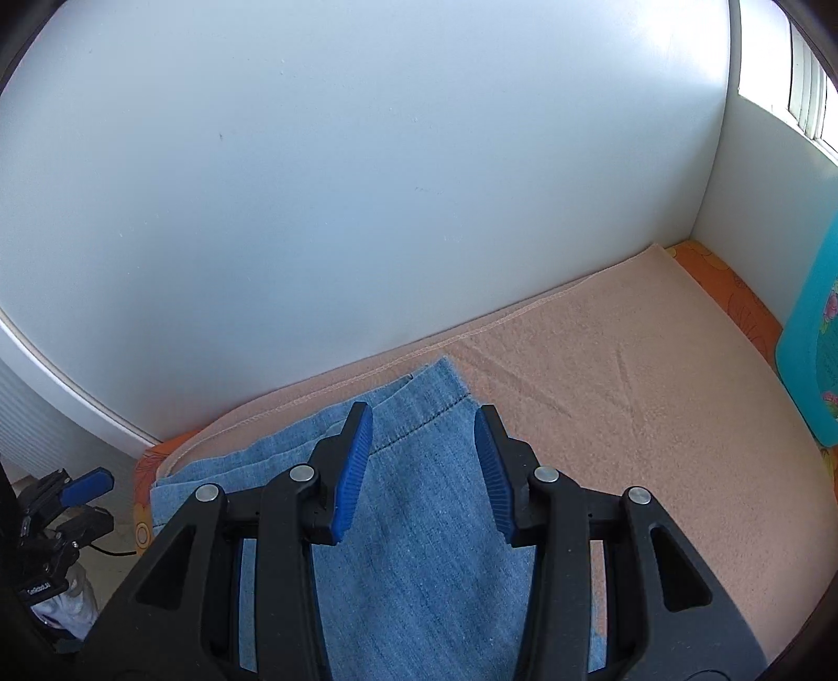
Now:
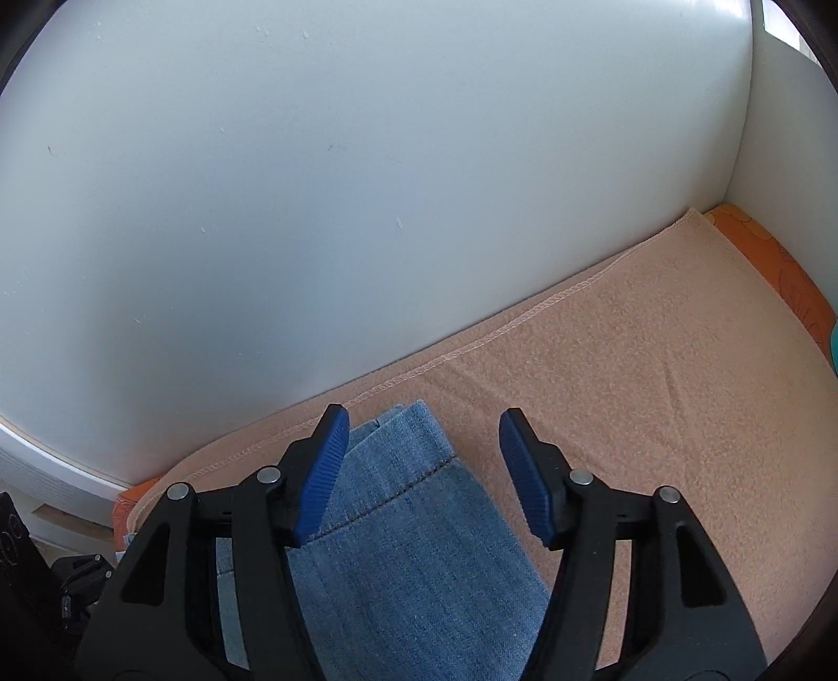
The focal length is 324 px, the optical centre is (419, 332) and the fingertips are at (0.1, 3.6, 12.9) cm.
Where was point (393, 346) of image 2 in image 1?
[414, 326]
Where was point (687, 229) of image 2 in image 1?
[648, 259]
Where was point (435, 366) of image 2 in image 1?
[452, 342]
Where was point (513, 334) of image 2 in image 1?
[508, 324]
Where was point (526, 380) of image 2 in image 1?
[516, 354]
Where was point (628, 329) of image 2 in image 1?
[591, 326]
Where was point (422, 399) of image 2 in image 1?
[445, 358]
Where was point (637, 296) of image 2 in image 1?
[599, 305]
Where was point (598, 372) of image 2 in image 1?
[567, 353]
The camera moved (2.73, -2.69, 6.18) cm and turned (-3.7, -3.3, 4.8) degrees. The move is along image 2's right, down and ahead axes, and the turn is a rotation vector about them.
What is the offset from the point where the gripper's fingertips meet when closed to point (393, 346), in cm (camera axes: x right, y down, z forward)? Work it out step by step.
Same point in image 1: (414, 326)
Lens distortion: small
Corrected for the turn = (414, 326) rotated by (3.7, 3.3, -4.8) degrees = (431, 305)
Shift in y = 305 − 346 = -41 px
Pixels from centre = 305 − 332 = -27 px
Depth = (focal length × move down − pixels from centre × move ahead) / shift = (324 × (-2.69) − (-27) × 6.18) / (-41) = (-871.56 − (-166.86)) / (-41) = -704.7 / (-41) = 17.2 cm
Right of the camera = (x − centre x) × depth / focal length = (393 − 419) × 17.2 / 324 = -1.4 cm
Down from the camera = (y − centre y) × depth / focal length = (346 − 332) × 17.2 / 324 = 0.7 cm
Offset = (right, down, depth) − fingertips = (-1.4, 0.7, 17.2) − (0.1, 3.6, 12.9) = (-1.5, -2.9, 4.3) cm
Between the fingers? no
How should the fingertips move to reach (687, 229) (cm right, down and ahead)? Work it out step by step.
Same point in image 1: (648, 259)
Lens distortion: too large to triangulate
Depth by eye ≈ 17.0 cm
Right of the camera ≈ 20.0 cm
Down from the camera ≈ -7.7 cm
Offset = (right, down, depth) − fingertips = (20.0, -7.7, 17.0) − (0.1, 3.6, 12.9) = (19.9, -11.3, 4.1) cm
Between the fingers? no
